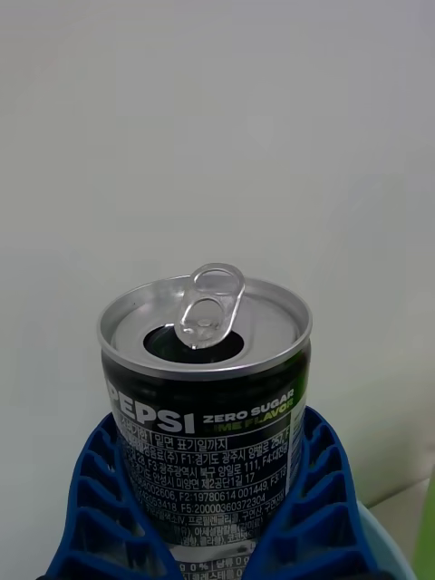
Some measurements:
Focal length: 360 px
(1) How much distance separates the camera from the surface at (x=29, y=53), in m? A rough figure will do.
Solution: 0.17
(2) So how far away from us is the surface at (x=353, y=352) in this picture, in m? A rough figure will do.
Solution: 0.32
(3) Next, the distance between the surface at (x=353, y=352) and the surface at (x=29, y=53). Measure in m. A rough figure will do.
Solution: 0.31
(4) Find the depth of the surface at (x=224, y=133). Measure in m. A rough figure will do.
Solution: 0.21
(5) what is distance of the surface at (x=155, y=224) to the camera
Measure in m. A rough figure will do.
Solution: 0.22
(6) What depth would a depth sensor at the camera report for the surface at (x=87, y=89), in m? A rough figure will do.
Solution: 0.18
(7) what is distance of the surface at (x=393, y=473) to the camera
Measure in m. A rough figure will do.
Solution: 0.42
(8) Is the surface at (x=301, y=40) out past 0.51 metres from the camera?
Solution: No.
